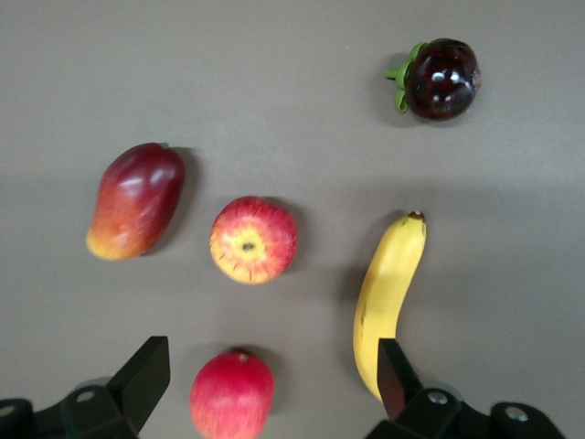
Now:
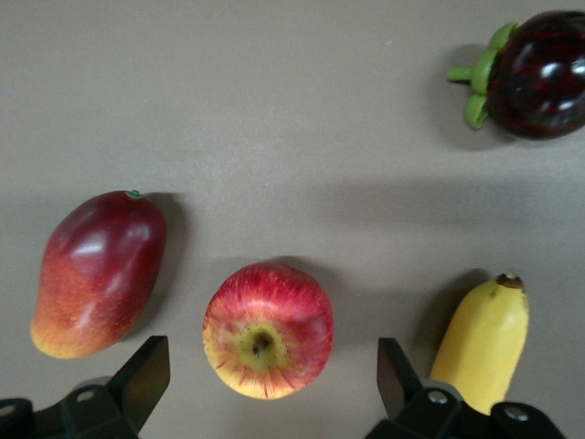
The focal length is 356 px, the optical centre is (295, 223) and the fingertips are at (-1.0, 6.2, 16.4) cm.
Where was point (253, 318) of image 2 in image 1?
[244, 226]
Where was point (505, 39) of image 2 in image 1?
[416, 53]
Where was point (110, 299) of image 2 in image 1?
[146, 216]
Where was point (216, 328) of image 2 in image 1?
[219, 233]
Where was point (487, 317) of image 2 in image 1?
[399, 238]
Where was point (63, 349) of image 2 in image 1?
[111, 250]
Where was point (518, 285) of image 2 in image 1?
[420, 218]
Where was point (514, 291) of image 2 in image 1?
[417, 221]
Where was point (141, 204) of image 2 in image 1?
[168, 152]
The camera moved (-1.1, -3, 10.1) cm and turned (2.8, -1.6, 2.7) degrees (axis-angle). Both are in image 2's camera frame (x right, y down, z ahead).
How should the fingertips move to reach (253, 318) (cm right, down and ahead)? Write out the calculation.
Same point in image 1: (244, 226)
Lens distortion: small
With the camera's turn undone = (244, 226) rotated by (-2.8, 1.6, -2.7) degrees = (255, 246)
Disparity in y = 246 - 318 = -72 px
Pixels from centre = 246 - 223 = 23 px
Depth = (focal length * move down - pixels from centre * move ahead) / disparity = (356 * (-3) - 23 * 10.1) / (-72) = (-1068 - 232.3) / (-72) = -1300.3 / (-72) = 18.1 cm
Right of the camera = (x - centre x) * depth / focal length = (253 - 295) * 18.1 / 356 = -2.1 cm
Down from the camera = (y - centre y) * depth / focal length = (318 - 223) * 18.1 / 356 = 4.8 cm
From the fingertips = (right, down, depth) - fingertips = (-2.1, 4.8, 18.1) - (-1.0, 6.2, 16.4) = (-1.1, -1.4, 1.7) cm
Between the fingers? no
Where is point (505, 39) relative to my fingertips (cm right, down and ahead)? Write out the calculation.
Same point in image 1: (416, 53)
Lens distortion: small
With the camera's turn undone = (416, 53) rotated by (-2.8, 1.6, -2.7) degrees = (417, 67)
Disparity in x = 417 - 505 = -88 px
Pixels from centre = 417 - 295 = 122 px
Depth = (focal length * move right - pixels from centre * move ahead) / disparity = (356 * (-1.1) - 122 * 10.1) / (-88) = (-391.6 - 1232.2) / (-88) = -1623.8 / (-88) = 18.5 cm
Right of the camera: about 11.1 cm
Down from the camera: about -9.7 cm
From the fingertips = (right, down, depth) - fingertips = (11.1, -9.7, 18.5) - (-1.0, 6.2, 16.4) = (12.1, -15.9, 2.1) cm
Between the fingers? no
